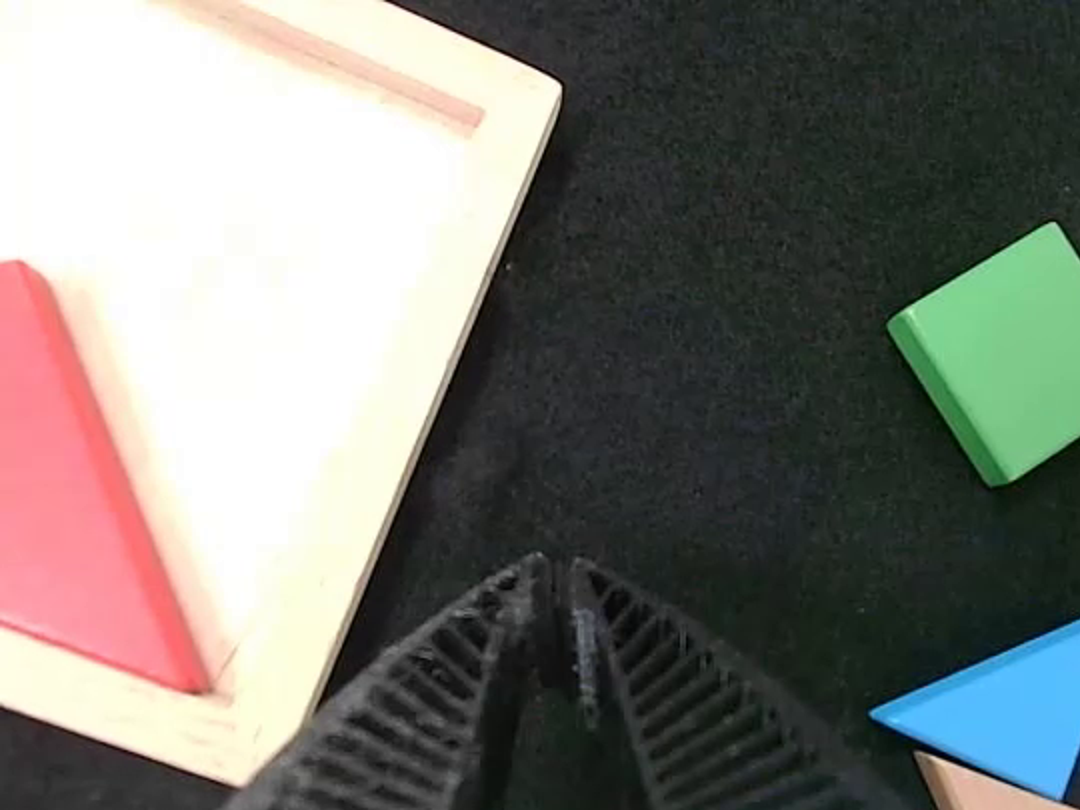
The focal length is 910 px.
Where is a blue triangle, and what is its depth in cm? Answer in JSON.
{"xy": [1011, 715], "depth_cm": 15.4}
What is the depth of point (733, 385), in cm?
16.2
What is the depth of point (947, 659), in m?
0.16
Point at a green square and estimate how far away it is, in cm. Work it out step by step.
Pixel: (1025, 359)
Edges: (968, 270), (1075, 437)
Size in the image = √((1075 − 968)² + (437 − 270)²) = 198 px
Physical size ≈ 3.5 cm
Distance = focal length × physical size / size in the image = 910 × 3.5 / 198 = 16.1 cm
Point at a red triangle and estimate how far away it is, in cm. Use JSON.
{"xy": [83, 575], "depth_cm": 13.4}
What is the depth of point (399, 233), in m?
0.15
